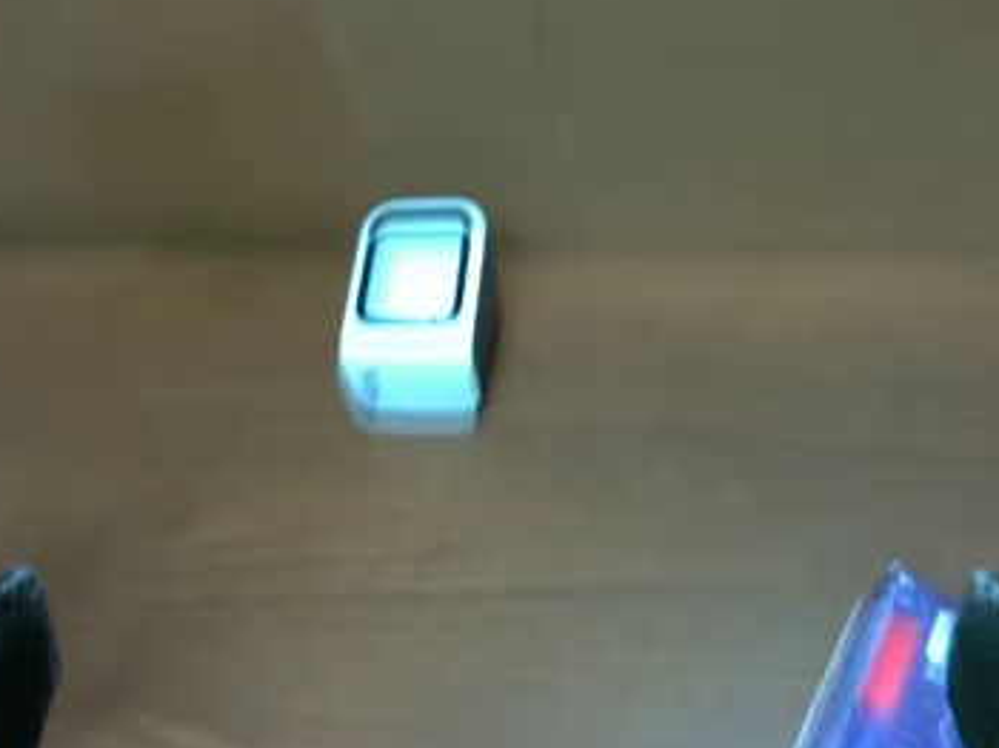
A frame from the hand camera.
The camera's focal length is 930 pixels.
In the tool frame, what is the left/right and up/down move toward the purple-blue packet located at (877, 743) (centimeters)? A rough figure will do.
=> Right 13 centimeters and down 21 centimeters.
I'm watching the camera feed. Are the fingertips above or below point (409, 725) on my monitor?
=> Above.
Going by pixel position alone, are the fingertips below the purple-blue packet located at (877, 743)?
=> No.
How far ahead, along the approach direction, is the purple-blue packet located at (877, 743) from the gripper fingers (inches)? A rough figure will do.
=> About 6 inches.
